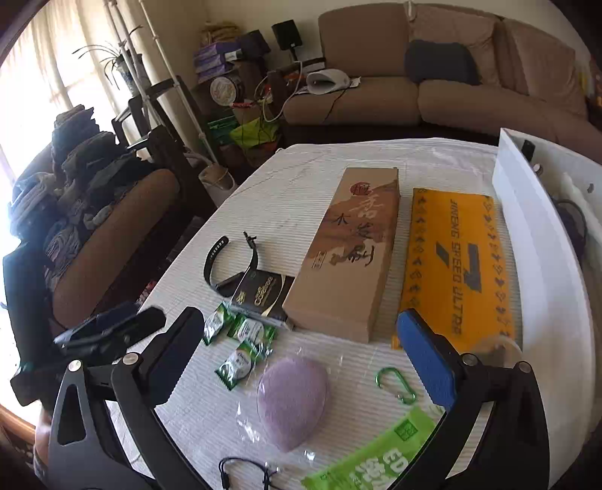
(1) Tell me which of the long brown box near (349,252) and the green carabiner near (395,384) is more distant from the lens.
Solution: The long brown box is further away.
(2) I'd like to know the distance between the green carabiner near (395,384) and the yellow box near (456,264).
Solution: ~14.3cm
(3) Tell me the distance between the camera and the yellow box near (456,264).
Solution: Around 21.3cm.
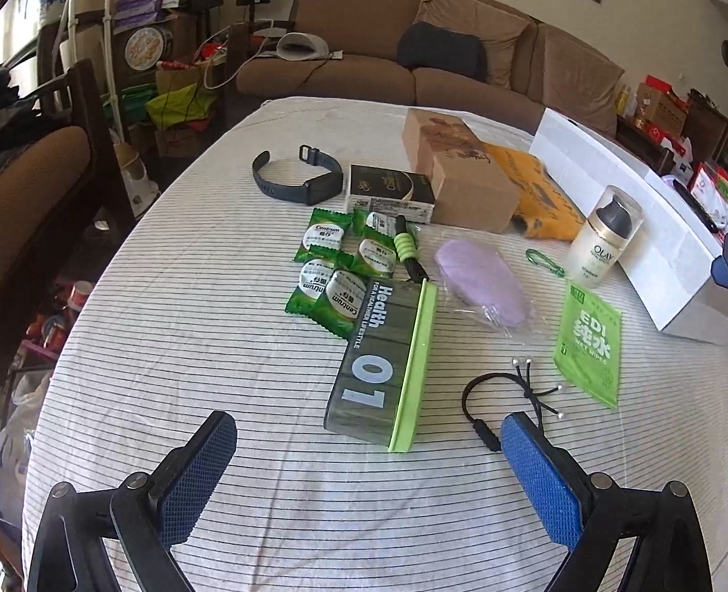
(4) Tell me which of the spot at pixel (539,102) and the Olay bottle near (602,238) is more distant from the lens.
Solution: The spot at pixel (539,102) is further away.
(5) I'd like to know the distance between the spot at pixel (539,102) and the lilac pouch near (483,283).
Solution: ~166.5cm
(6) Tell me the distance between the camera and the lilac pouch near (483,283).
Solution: Around 21.0cm.
